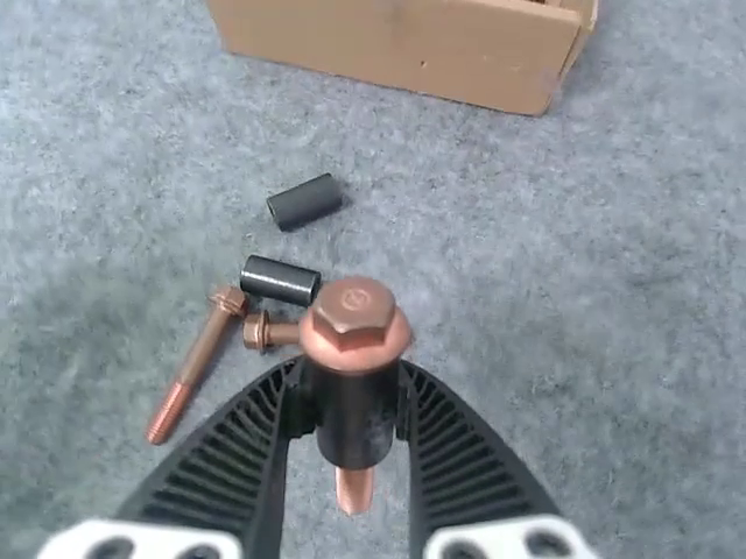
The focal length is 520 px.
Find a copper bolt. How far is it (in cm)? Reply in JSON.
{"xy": [229, 299], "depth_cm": 23.7}
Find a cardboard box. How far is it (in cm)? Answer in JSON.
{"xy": [501, 55], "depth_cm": 25.5}
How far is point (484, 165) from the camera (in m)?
0.282
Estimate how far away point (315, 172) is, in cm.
27.9
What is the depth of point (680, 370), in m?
0.246
